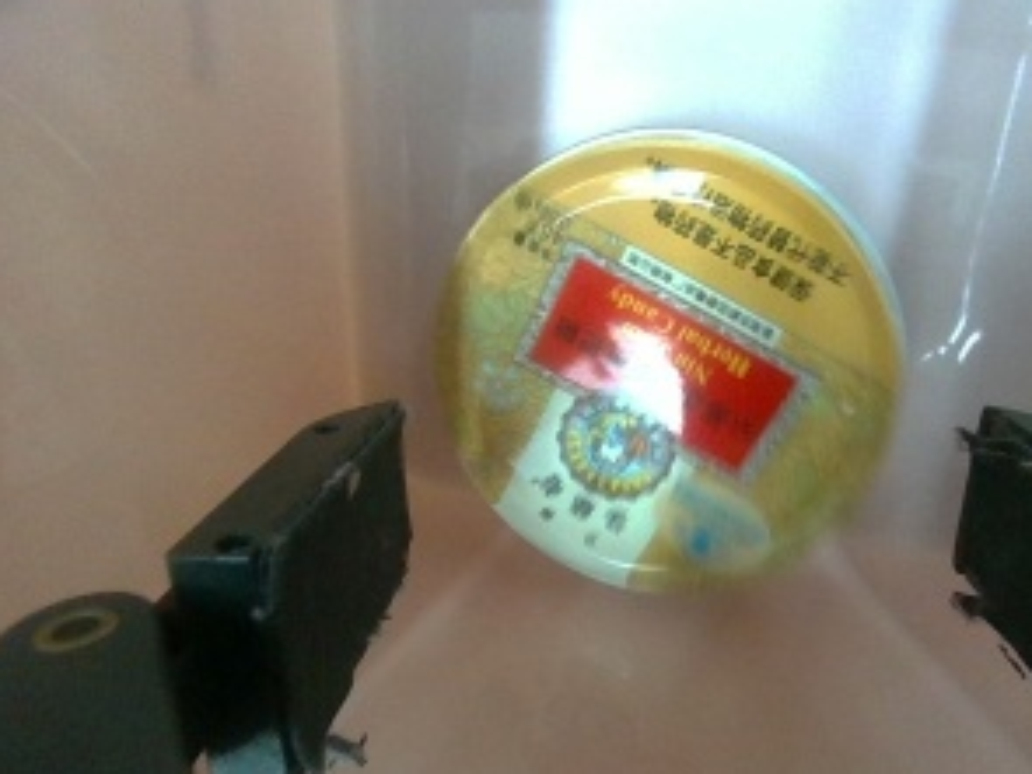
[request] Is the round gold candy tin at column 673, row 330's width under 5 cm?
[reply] No
